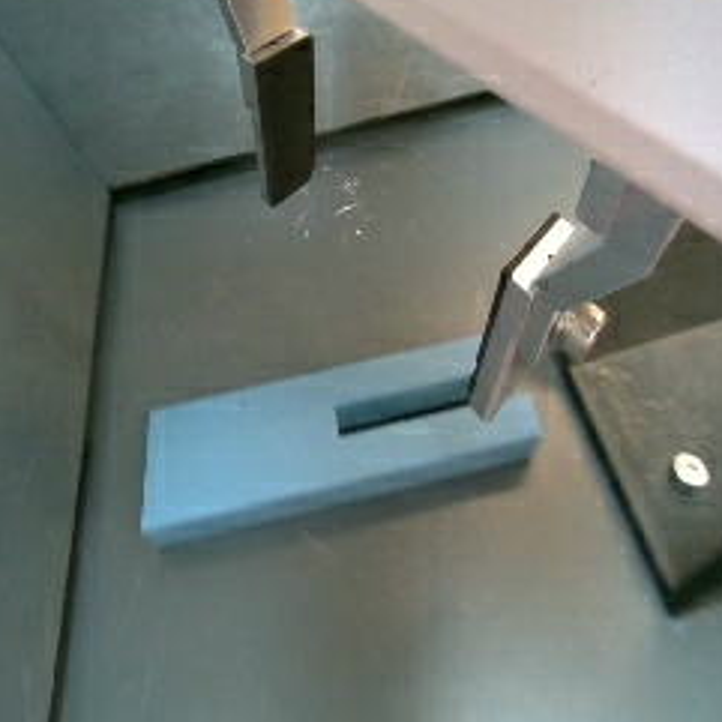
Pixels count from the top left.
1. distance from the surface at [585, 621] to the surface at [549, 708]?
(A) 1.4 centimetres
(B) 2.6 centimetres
(B)
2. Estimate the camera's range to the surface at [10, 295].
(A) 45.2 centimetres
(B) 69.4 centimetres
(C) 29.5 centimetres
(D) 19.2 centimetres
(D)
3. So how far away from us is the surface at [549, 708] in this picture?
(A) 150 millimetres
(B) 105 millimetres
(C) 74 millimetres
(A)
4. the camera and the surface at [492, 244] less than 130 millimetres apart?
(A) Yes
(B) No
(B)
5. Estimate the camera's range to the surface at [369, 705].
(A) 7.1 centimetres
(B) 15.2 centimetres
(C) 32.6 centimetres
(B)
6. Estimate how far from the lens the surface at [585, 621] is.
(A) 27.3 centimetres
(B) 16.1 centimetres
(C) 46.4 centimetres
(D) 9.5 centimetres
(B)
